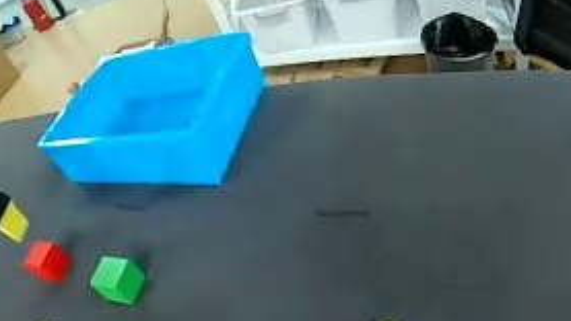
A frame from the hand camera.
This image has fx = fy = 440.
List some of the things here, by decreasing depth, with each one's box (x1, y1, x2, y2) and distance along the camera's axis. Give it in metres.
1. black trash can: [421, 12, 499, 72]; 1.250 m
2. blue plastic bin: [39, 33, 264, 185]; 0.533 m
3. red cube: [23, 241, 72, 284]; 0.402 m
4. green cube: [91, 257, 146, 307]; 0.345 m

